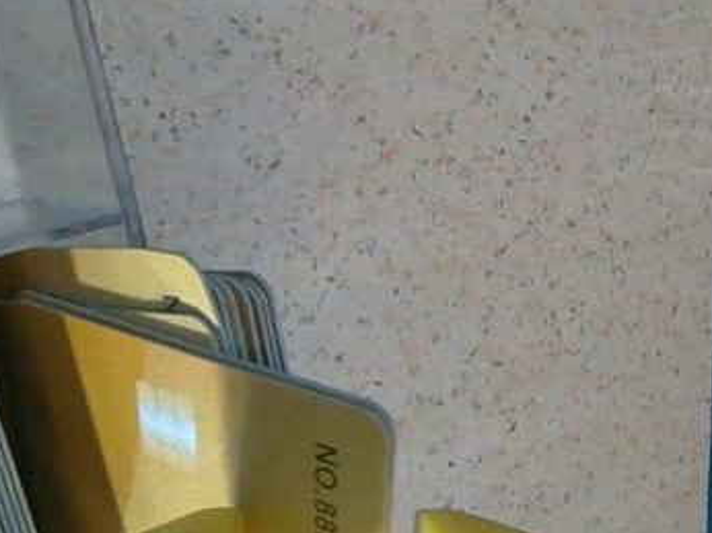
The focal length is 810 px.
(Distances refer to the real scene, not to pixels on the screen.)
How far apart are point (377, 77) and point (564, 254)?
0.10m

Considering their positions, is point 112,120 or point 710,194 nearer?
point 112,120

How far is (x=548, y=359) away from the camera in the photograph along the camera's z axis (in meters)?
0.29

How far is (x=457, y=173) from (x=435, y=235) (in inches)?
0.81

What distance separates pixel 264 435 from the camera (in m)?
0.09

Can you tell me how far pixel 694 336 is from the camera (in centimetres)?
33.8

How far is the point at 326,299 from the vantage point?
234 mm

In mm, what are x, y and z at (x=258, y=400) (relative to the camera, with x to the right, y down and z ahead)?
(-11, 15, 91)

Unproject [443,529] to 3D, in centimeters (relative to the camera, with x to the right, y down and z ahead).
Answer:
(0.9, 2.7, 8.3)

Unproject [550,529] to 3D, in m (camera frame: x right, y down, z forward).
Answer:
(0.073, 0.099, 0.309)

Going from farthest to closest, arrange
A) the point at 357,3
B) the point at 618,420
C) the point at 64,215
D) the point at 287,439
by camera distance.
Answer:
the point at 618,420
the point at 357,3
the point at 64,215
the point at 287,439

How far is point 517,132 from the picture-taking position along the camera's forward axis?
0.27 metres

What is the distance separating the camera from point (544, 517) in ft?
1.00

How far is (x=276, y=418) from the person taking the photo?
0.09 meters

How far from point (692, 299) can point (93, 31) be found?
0.26 m

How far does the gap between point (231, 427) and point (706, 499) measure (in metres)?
0.33

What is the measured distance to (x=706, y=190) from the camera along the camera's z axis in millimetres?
326

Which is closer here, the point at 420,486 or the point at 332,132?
the point at 332,132

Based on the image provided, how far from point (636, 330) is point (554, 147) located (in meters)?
0.09

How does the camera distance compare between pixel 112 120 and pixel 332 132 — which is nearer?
pixel 112 120

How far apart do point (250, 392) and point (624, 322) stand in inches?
9.75

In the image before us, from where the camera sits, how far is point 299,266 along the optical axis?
22.8 centimetres

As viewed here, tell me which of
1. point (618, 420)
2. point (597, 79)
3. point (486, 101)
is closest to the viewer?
point (486, 101)
